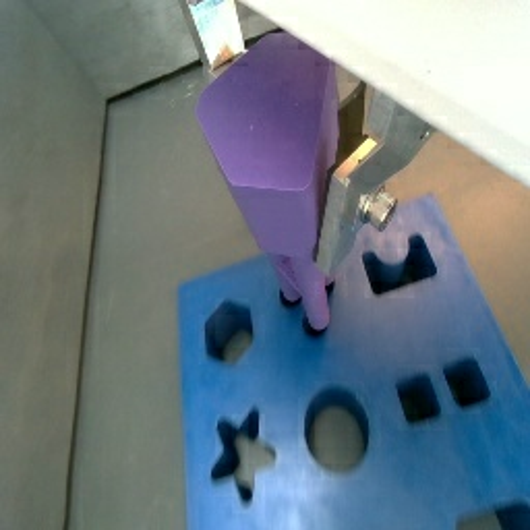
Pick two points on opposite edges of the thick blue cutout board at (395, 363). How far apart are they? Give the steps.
Actual size ≈ 23.5 cm
Opposite edges: (181, 363), (514, 363)
Size in the image = 514 - 181 = 333 px
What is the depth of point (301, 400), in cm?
22.9
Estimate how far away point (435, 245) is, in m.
0.254
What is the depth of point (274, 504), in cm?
20.7
